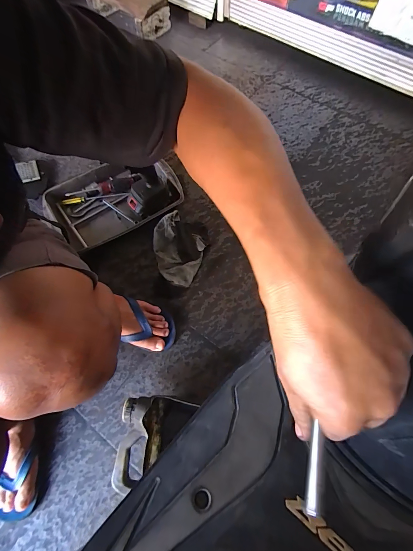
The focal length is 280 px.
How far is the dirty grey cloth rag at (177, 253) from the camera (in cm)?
72.5
